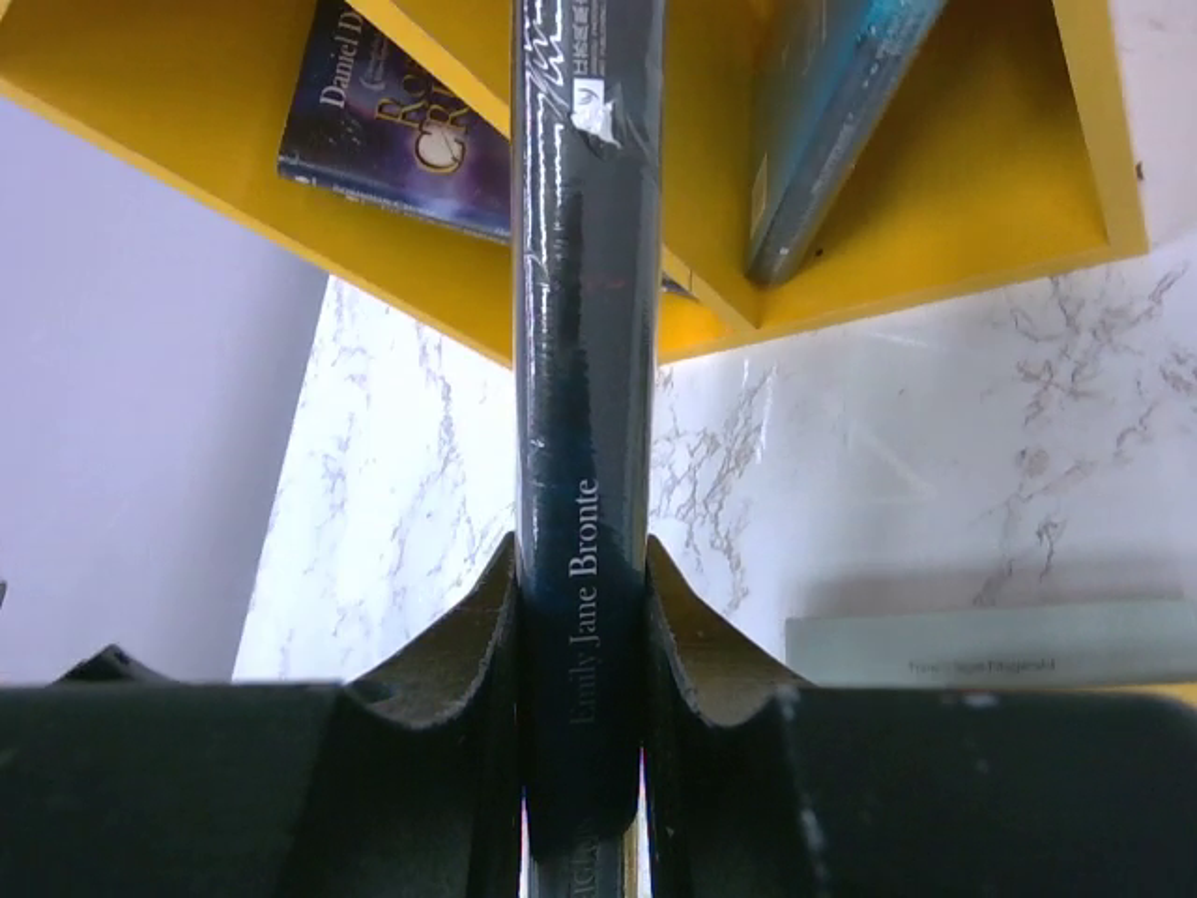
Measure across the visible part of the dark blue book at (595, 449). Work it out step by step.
True size ≈ 1.9 cm
Edges: (517, 449), (649, 449)
Size in pixels = 649 - 517 = 132 px
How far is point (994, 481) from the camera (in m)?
0.314
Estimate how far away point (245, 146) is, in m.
0.352
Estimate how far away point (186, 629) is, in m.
0.719
